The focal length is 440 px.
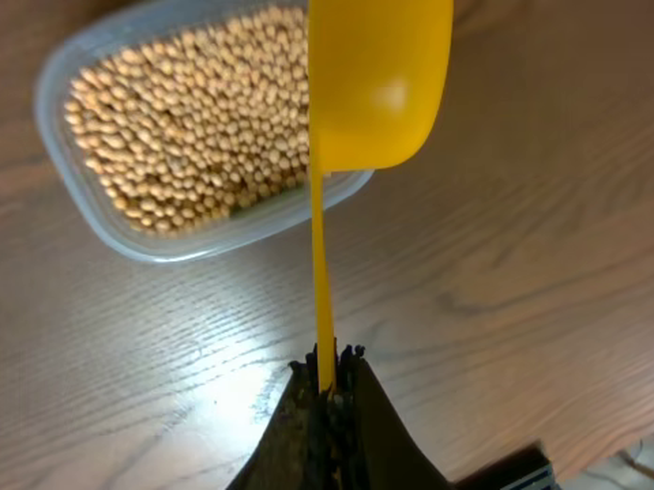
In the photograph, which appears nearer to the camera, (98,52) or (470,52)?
(98,52)

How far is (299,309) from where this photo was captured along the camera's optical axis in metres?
0.332

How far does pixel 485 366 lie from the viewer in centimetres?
39.0

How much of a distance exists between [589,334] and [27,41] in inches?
19.13

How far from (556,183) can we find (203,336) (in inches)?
11.84

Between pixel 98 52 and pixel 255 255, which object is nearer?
pixel 98 52

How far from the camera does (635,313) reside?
41.6 centimetres

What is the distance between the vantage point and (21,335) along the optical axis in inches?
11.36

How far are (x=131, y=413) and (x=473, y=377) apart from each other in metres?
0.281

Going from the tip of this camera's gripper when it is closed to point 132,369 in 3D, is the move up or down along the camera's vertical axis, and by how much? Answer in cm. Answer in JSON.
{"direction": "down", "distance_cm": 5.5}

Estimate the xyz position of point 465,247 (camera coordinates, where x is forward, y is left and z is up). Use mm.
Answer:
(352, -110, -2)

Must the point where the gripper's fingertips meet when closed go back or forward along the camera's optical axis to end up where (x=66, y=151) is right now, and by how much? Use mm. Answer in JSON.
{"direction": "forward", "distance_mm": 109}

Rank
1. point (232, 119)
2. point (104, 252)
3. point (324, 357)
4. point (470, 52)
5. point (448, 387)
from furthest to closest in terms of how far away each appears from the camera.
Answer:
point (448, 387), point (470, 52), point (104, 252), point (232, 119), point (324, 357)

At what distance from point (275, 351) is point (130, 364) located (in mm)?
104

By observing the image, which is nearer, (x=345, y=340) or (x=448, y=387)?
(x=345, y=340)

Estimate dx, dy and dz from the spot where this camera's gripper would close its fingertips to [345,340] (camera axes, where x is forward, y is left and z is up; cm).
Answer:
(25.5, -1.6, -4.1)

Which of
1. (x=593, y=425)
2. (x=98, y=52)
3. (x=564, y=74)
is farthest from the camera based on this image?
(x=593, y=425)

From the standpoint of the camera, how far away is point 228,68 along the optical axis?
230mm

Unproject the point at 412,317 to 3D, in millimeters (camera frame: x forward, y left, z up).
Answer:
(358, -69, -59)

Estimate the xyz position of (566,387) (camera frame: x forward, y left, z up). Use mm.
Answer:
(421, -227, -135)

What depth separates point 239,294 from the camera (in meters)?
0.318

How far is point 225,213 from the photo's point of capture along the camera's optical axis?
9.62 inches

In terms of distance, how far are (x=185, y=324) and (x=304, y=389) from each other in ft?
0.842

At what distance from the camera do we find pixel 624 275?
1.315 feet

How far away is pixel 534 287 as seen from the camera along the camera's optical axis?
1.246ft

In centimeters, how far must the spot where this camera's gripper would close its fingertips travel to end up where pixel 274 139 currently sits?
18.8

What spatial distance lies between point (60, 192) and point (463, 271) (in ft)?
0.967
